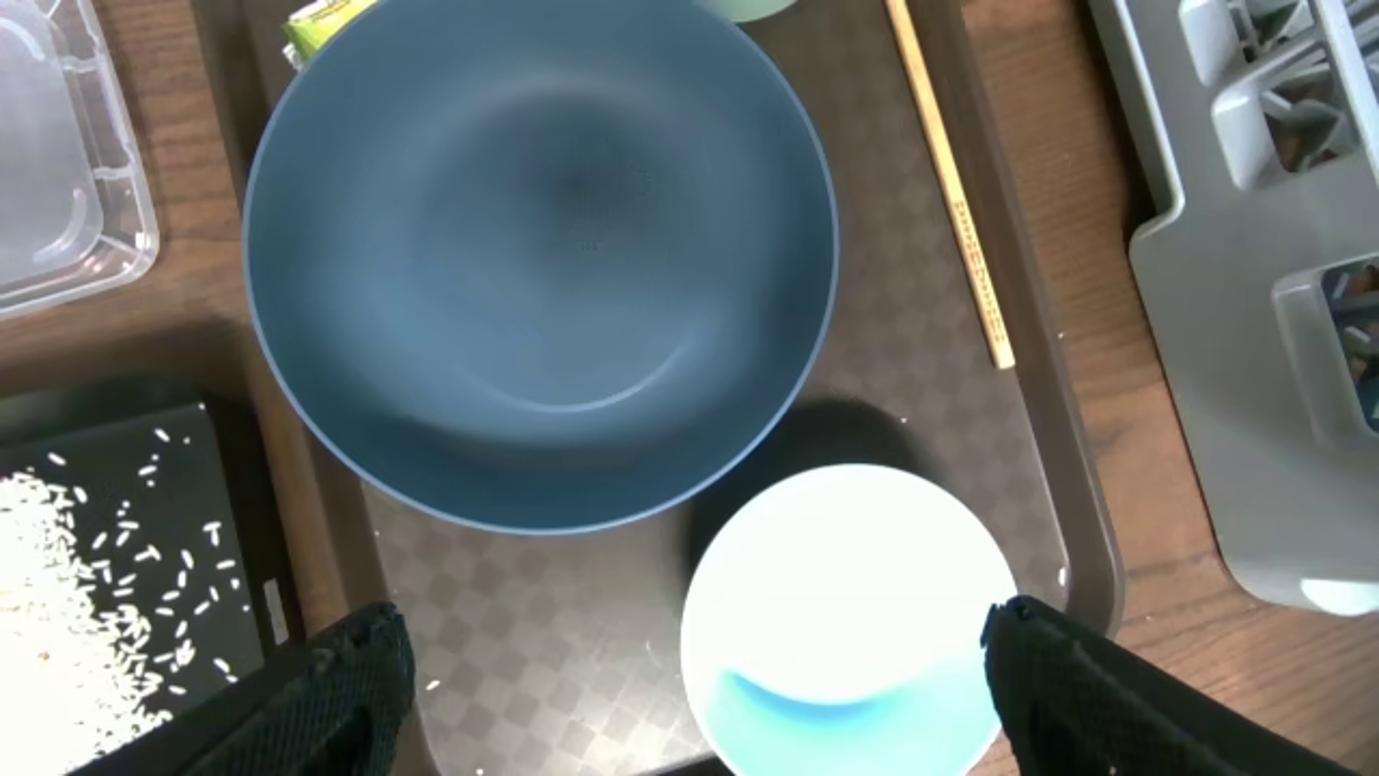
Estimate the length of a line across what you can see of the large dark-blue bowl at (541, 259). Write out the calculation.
Actual size: about 19.6 cm
Opposite edges: (246, 266), (837, 266)
Apparent size = 837 - 246 = 591 px
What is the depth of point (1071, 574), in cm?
29.3
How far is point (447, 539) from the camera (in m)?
0.274
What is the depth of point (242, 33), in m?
0.281
